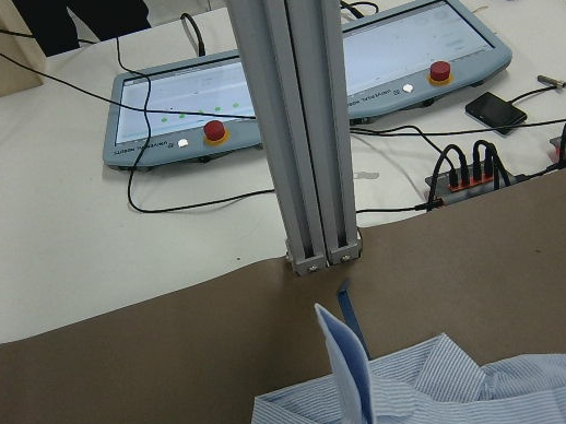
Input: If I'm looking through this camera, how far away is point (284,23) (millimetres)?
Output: Around 291 millimetres.
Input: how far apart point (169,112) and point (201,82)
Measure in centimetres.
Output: roughly 8 centimetres
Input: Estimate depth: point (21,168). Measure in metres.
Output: Estimated at 0.81 metres.
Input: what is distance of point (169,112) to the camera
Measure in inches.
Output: I'd estimate 31 inches.
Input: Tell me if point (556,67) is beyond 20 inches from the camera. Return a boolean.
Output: true
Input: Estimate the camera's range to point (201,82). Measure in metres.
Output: I'd say 0.83 metres.
